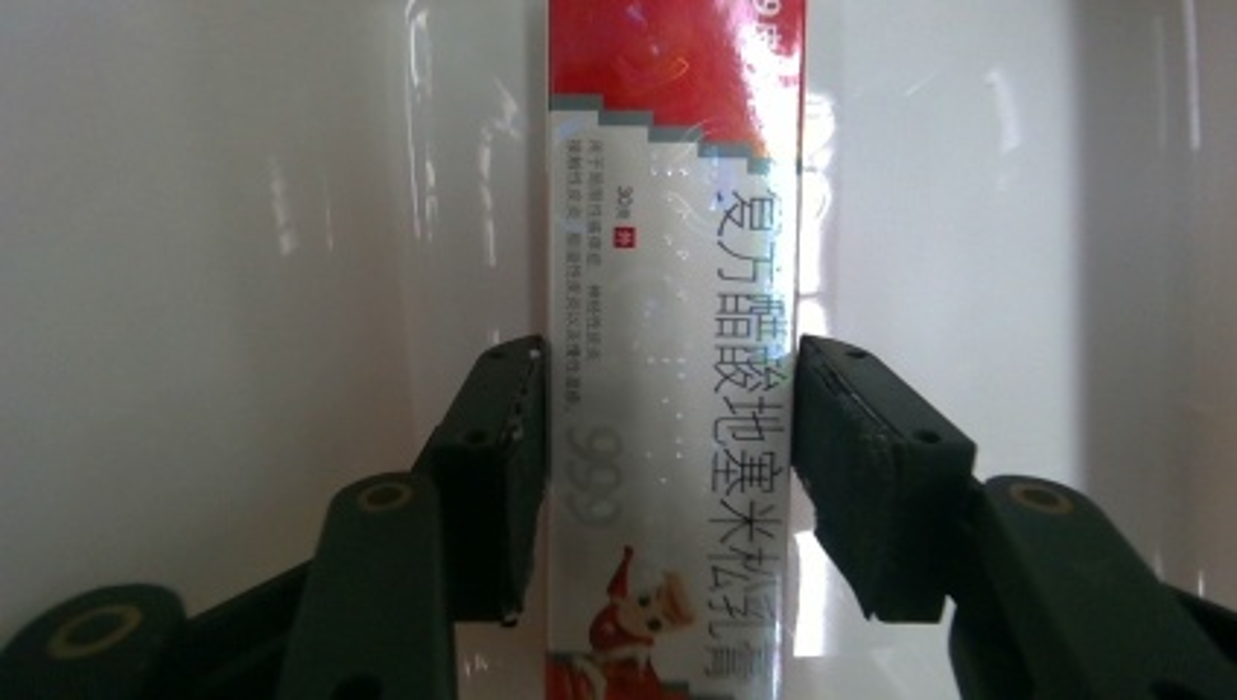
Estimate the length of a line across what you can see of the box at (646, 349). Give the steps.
Actual size ≈ 3.2 cm
Edge pixels: (554, 349), (793, 350)
Size in the image = sqrt((793 - 554)^2 + (350 - 349)^2) = 239 px
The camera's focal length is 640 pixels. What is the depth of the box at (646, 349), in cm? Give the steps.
Depth = focal length * actual size / size in the image = 640 * 3.2 / 239 = 8.6 cm
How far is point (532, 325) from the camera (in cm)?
12.4
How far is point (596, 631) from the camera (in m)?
0.086
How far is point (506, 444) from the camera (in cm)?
7.1
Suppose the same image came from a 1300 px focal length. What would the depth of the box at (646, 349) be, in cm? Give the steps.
Depth = focal length * actual size / size in the image = 1300 * 3.2 / 239 = 17.4 cm
